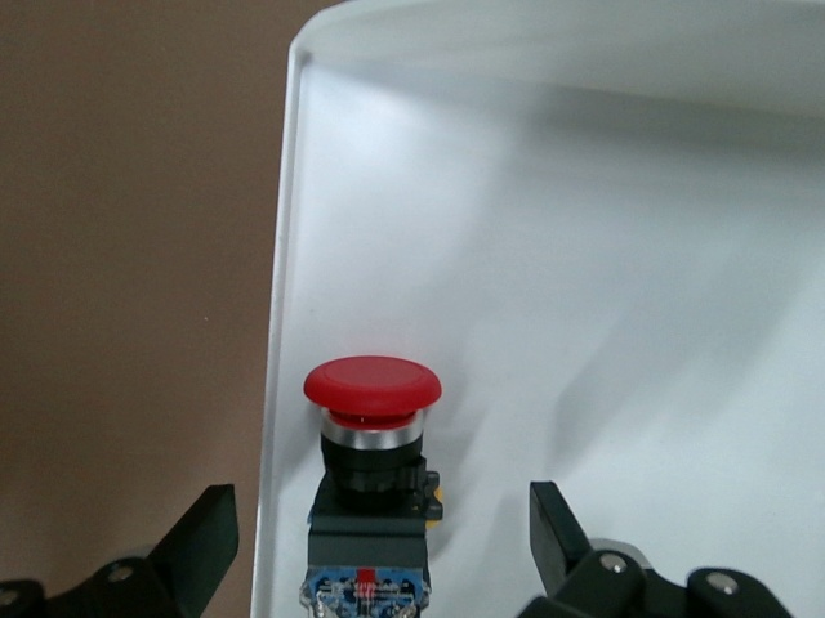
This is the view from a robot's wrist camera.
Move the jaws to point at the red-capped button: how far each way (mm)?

2 mm to the left / 40 mm up

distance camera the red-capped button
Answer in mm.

139 mm

